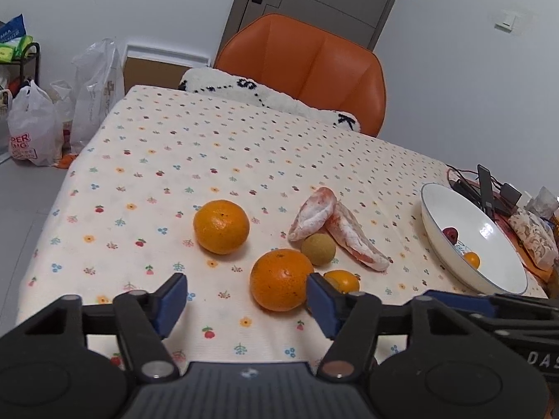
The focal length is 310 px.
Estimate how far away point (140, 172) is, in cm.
27.1
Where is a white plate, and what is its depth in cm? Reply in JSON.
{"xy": [501, 273], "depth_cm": 32.2}
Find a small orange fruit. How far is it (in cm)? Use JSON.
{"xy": [349, 283], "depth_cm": 21.7}
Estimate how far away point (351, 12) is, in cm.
146.7
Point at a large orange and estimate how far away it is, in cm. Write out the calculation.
Position in the image: (278, 277)
Opposite edges: (271, 310), (288, 249)
Apparent size = sqrt((288 - 271)**2 + (310 - 249)**2) = 63 px
Real size ~ 4.1 cm
Depth = focal length * real size / apparent size = 310 * 4.1 / 63 = 20.2 cm
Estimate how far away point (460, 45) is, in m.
1.021
